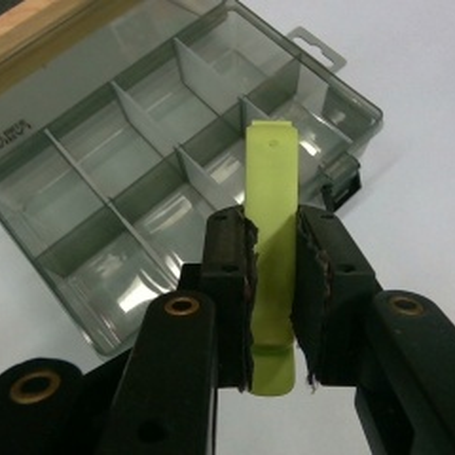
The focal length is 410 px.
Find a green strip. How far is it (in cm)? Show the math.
Location: (270, 200)
Opposite edges: (271, 120), (271, 395)
Apparent size = 395 - 120 = 275 px
Physical size ~ 6.5 cm
Depth = focal length * physical size / apparent size = 410 * 6.5 / 275 = 9.7 cm
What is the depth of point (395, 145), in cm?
26.7
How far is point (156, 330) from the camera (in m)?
0.064
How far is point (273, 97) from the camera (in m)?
0.259
